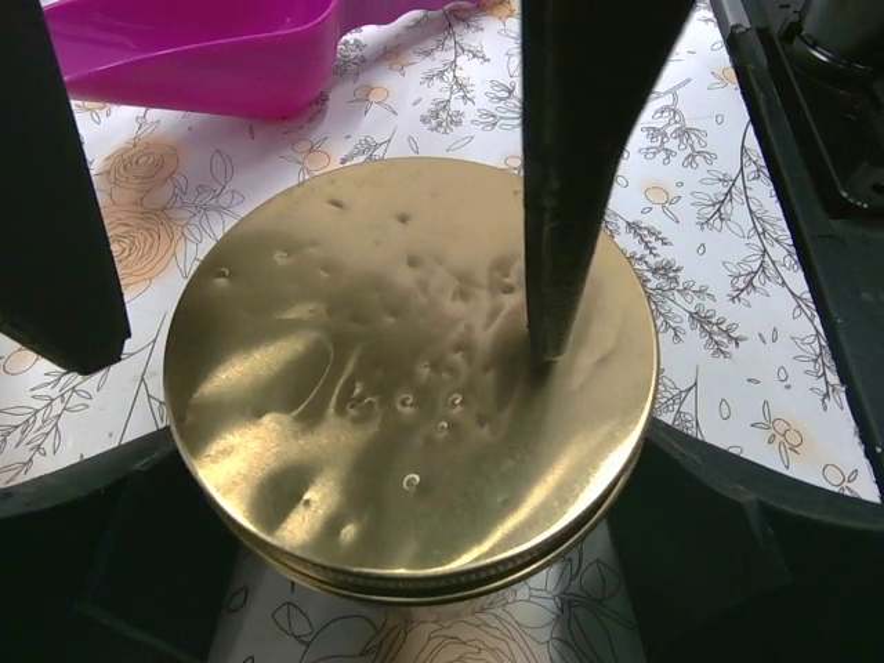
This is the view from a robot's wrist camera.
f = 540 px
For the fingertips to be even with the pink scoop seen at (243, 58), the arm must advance 10.2 centimetres.
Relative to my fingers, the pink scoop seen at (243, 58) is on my left.
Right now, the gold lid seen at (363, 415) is 6.9 centimetres from the gripper tips.
